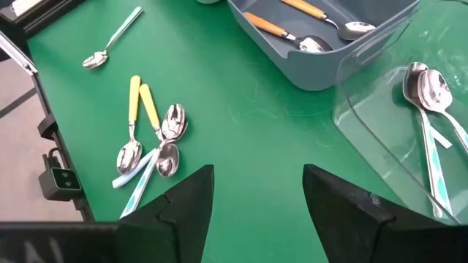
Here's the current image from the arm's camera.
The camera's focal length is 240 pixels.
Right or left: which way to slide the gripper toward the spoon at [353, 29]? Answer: right
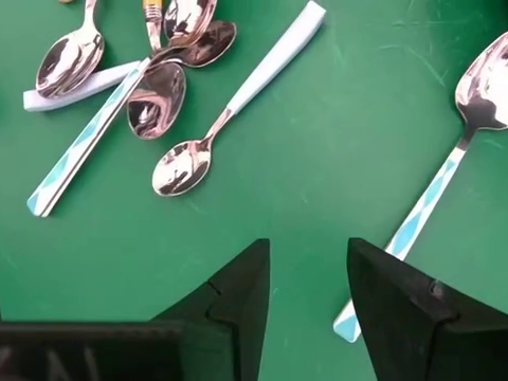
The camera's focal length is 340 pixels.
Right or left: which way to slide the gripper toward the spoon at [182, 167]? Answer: left
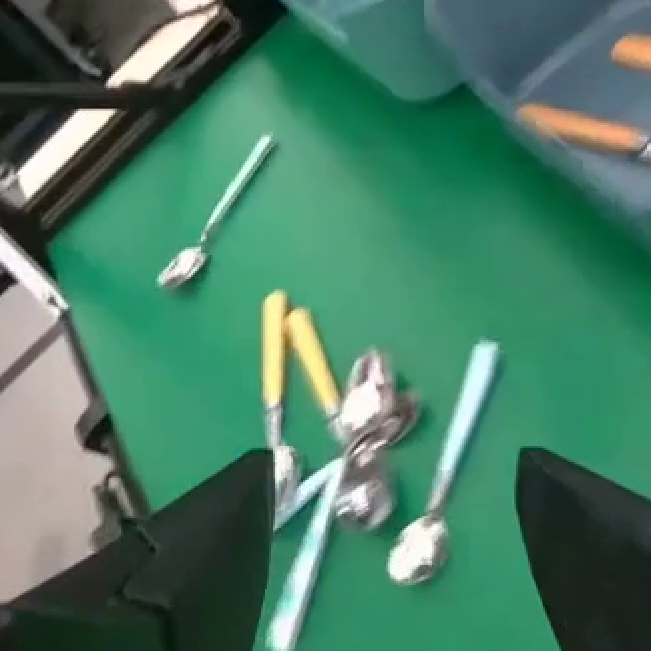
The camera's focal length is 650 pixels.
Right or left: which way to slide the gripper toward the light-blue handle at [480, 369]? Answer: right
